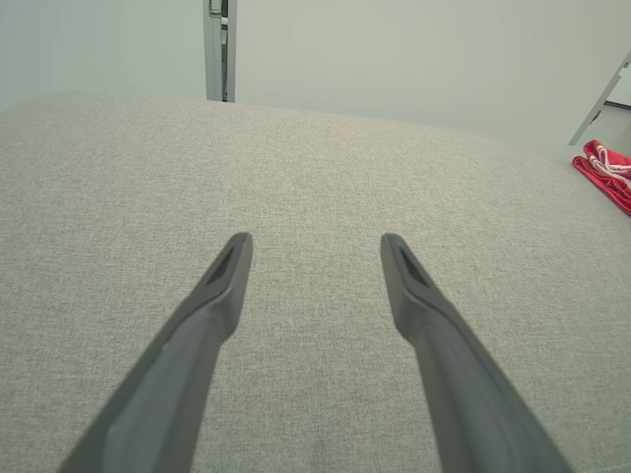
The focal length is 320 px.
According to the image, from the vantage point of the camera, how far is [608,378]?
0.22 m

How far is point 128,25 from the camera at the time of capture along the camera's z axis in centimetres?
59.1

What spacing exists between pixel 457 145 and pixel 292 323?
0.35m

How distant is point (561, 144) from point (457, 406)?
1091 mm

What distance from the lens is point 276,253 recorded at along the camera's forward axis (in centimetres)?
22.7

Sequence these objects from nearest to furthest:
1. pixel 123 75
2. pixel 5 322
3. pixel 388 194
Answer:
pixel 5 322 → pixel 388 194 → pixel 123 75

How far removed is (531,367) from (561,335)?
0.04m

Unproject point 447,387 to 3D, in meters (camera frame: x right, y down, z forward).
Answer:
(0.026, 0.030, 0.065)

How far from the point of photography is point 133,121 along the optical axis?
1.105ft

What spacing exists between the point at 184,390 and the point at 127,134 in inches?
12.88

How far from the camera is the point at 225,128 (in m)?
0.35

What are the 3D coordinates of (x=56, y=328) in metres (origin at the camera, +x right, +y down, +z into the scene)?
(-0.145, 0.052, 0.173)

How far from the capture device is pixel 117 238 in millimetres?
215

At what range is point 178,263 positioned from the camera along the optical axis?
21.0cm

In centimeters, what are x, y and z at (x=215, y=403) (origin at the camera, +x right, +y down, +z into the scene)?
(-5.2, 8.8, 16.8)

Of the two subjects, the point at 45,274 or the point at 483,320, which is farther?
the point at 483,320

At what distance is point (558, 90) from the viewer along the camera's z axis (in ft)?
2.52

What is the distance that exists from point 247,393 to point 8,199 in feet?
0.77

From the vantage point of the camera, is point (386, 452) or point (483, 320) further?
point (483, 320)

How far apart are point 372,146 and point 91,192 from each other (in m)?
0.28

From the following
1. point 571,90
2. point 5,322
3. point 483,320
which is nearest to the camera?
point 5,322

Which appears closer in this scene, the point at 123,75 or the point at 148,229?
the point at 148,229

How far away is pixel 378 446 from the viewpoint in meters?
0.17
